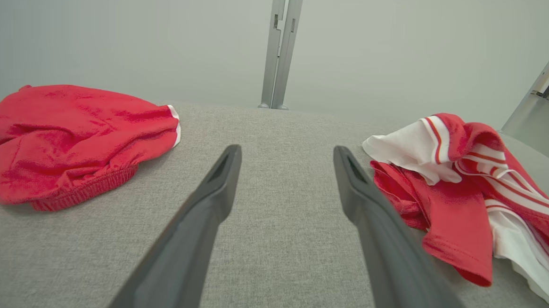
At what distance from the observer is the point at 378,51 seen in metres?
0.683

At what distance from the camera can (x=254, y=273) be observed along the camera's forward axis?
7.38 inches

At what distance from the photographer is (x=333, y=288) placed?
0.613 feet

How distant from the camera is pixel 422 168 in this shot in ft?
0.864

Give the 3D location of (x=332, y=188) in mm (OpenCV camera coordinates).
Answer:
(69, 40, 272)

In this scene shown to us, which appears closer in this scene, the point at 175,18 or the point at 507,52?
the point at 175,18

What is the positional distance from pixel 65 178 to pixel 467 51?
1.032m

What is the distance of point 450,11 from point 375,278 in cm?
88.0

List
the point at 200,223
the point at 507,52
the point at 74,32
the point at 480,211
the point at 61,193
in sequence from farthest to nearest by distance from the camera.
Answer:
the point at 507,52 > the point at 74,32 > the point at 480,211 > the point at 61,193 > the point at 200,223

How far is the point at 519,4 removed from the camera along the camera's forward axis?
0.622m

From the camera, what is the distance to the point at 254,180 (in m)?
0.265

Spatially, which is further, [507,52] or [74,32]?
[507,52]

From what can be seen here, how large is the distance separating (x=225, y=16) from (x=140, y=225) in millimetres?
581

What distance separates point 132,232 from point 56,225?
0.065m

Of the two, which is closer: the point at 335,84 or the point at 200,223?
the point at 200,223

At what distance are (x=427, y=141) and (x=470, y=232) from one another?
99 millimetres

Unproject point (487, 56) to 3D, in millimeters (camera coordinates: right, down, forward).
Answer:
(730, -334, 719)

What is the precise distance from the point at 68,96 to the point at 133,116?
84 millimetres

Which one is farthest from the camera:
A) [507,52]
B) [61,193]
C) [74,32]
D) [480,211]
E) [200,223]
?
[507,52]

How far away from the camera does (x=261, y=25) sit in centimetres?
61.3

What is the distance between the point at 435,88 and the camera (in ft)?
2.556

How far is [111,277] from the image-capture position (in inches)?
6.75

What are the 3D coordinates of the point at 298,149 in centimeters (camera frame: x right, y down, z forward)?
(3.4, -0.7, 32.5)
